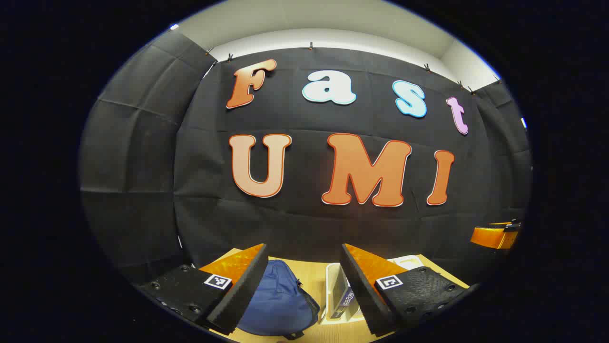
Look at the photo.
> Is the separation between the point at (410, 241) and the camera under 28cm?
no
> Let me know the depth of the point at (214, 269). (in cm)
The point at (214, 269) sits about 7.4cm away.
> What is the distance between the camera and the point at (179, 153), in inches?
It's roughly 22.9in from the lens.
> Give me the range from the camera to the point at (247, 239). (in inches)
The camera is 28.2in from the point at (247, 239).
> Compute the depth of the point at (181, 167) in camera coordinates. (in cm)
Estimated at 59.1cm.
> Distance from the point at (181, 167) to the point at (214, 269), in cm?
My estimate is 77.7cm.
